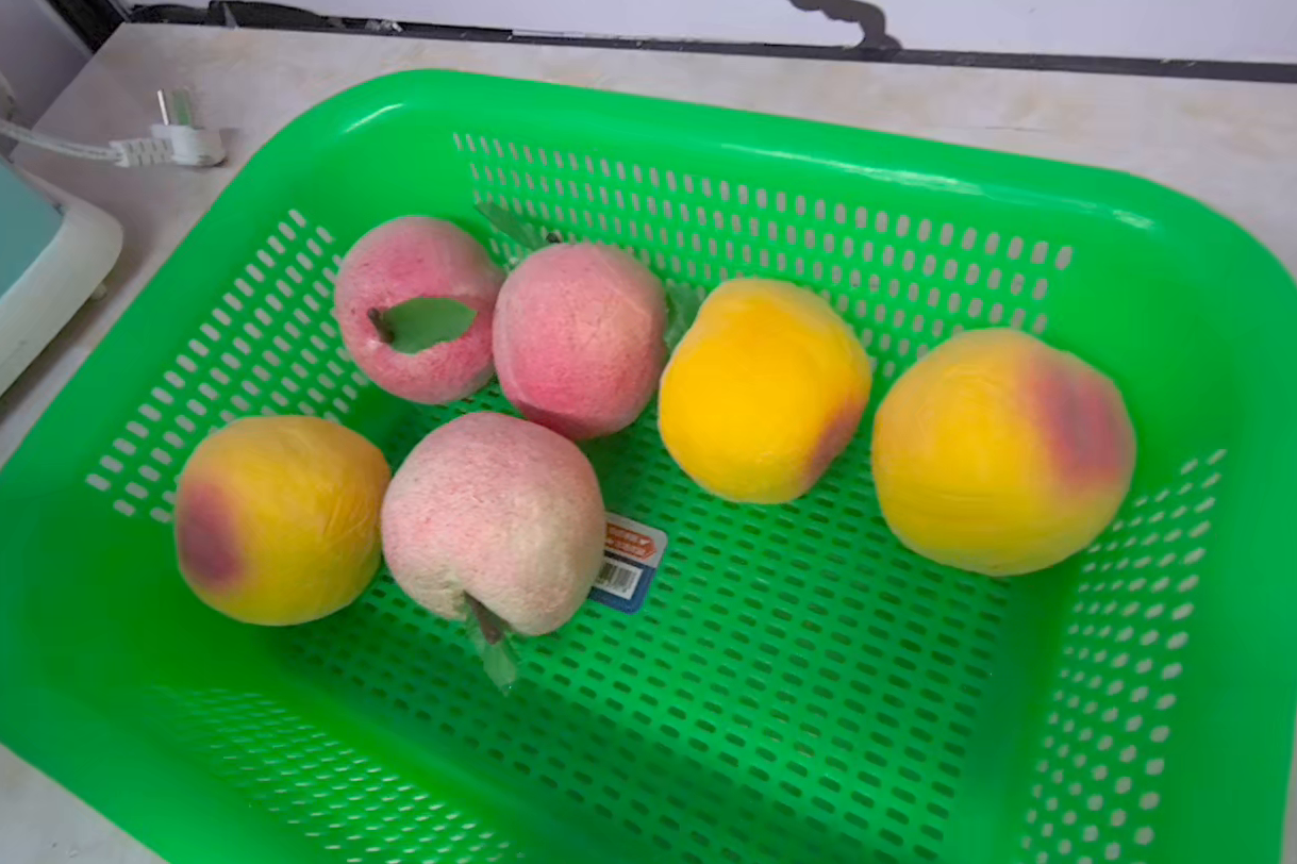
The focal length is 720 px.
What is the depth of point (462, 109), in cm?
29.0
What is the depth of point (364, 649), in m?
0.300
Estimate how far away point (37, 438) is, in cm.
24.8
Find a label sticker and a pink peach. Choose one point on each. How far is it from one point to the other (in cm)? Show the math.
Label sticker: pixel (632, 553), depth ~ 29.6 cm
Pink peach: pixel (413, 261), depth ~ 28.8 cm
Offset across the image ~ 14.0 cm
Depth offset = 29.6 - 28.8 = 0.8 cm
Distance = sqrt(offset across the image**2 + depth offset**2) = sqrt(14.0**2 + 0.8**2) = 14.0 cm
